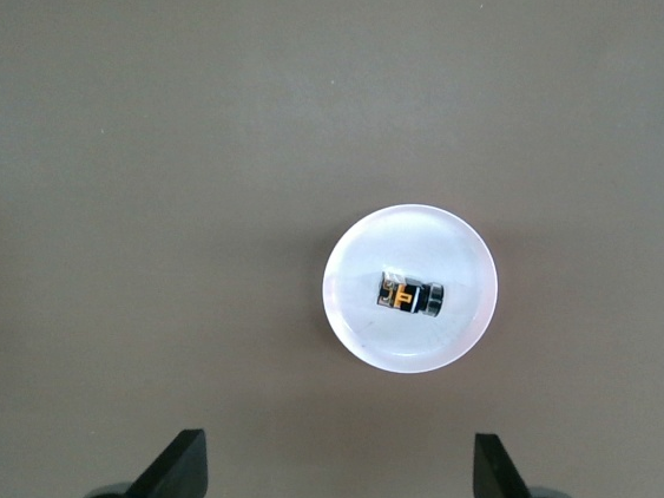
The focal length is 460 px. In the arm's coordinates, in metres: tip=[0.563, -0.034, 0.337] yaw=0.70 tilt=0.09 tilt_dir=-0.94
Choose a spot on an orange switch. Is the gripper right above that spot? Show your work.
Orange switch: pixel (412, 297)
Spot straight below the gripper: (363, 269)
Gap right in the picture ~ 0.051 m
Gap up in the picture ~ -0.025 m
Picture right, in the arm's axes = (cos(yaw), sin(yaw)) = (cos(0.70), sin(0.70)) = (0.765, 0.644)
Picture up, in the arm's axes = (-sin(yaw), cos(yaw)) = (-0.644, 0.765)
Move = gap right * picture right + gap up * picture up = 0.051 * (0.765, 0.644) + (-0.025) * (-0.644, 0.765) = (0.055, 0.014) m
Goal = tip + move = (0.563, -0.034) + (0.055, 0.014) = (0.618, -0.020) m
Distance to move = sqrt(0.055**2 + 0.014**2) = 0.057 m
Lined up (within 0.02 m)? 0.057 >= 0.02, so no
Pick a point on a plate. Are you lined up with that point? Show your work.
Plate: pixel (406, 345)
Spot straight below the gripper: (363, 269)
Gap right in the picture ~ 0.047 m
Gap up in the picture ~ -0.088 m
Picture right, in the arm's axes = (cos(yaw), sin(yaw)) = (cos(0.70), sin(0.70)) = (0.765, 0.644)
Picture up, in the arm's axes = (-sin(yaw), cos(yaw)) = (-0.644, 0.765)
Move = gap right * picture right + gap up * picture up = 0.047 * (0.765, 0.644) + (-0.088) * (-0.644, 0.765) = (0.093, -0.037) m
Goal = tip + move = (0.563, -0.034) + (0.093, -0.037) = (0.656, -0.071) m
Distance to move = sqrt(0.093**2 + (-0.037)**2) = 0.100 m
Lined up (within 0.02 m)? 0.100 >= 0.02, so no
